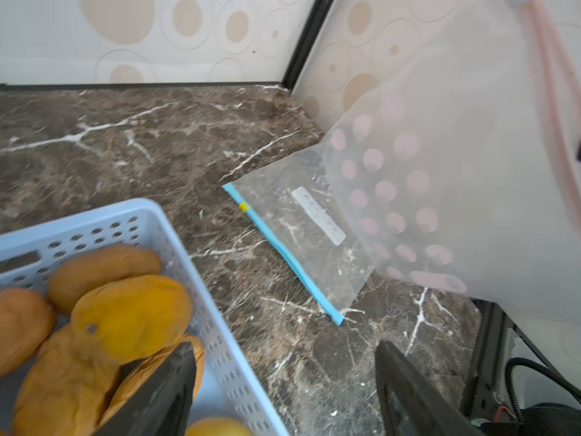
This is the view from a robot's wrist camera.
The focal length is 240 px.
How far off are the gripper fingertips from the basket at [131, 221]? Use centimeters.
21.5cm

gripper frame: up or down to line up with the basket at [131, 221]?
down

